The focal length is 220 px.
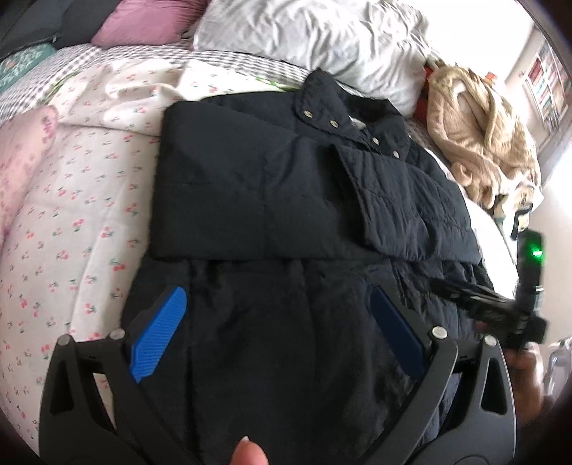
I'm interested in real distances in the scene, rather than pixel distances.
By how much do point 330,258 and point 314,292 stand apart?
44 millimetres

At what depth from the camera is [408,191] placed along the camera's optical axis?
31.5 centimetres

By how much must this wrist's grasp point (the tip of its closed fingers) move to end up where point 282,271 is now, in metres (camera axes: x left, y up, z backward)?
(-0.004, -0.005, -0.076)

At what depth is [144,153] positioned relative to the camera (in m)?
0.24

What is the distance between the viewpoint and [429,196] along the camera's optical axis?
33.1cm

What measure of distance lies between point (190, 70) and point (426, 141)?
0.73 metres

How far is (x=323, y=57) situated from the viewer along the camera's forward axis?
0.48 m

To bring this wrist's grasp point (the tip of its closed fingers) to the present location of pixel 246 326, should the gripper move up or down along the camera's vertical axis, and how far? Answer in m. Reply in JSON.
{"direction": "down", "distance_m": 0.044}

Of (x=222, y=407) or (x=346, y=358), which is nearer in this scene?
(x=222, y=407)

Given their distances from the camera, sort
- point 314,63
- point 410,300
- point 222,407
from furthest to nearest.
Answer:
point 314,63, point 410,300, point 222,407

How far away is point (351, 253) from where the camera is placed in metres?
0.24

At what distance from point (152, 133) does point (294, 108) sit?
0.700ft

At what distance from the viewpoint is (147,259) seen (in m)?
0.17

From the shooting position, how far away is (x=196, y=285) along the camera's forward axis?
171 mm

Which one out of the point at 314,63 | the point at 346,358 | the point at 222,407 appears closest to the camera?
the point at 222,407

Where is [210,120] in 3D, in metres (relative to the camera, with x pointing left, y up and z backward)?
(0.084, 0.135, -0.238)

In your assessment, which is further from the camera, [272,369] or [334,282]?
[334,282]

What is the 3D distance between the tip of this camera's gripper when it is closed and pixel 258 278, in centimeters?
6.7

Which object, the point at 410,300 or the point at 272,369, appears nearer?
the point at 272,369

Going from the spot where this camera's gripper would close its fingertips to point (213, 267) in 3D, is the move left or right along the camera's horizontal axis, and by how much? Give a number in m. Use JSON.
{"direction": "left", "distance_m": 0.056}

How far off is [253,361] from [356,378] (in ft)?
0.35

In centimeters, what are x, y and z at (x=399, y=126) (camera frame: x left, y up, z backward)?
(-23.9, 20.4, -35.5)

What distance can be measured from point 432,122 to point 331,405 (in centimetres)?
84.1

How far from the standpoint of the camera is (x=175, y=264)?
175mm

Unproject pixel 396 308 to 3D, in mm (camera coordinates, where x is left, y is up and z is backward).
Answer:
(-52, -35, -84)

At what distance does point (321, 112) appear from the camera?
1.048ft

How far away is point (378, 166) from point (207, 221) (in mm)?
268
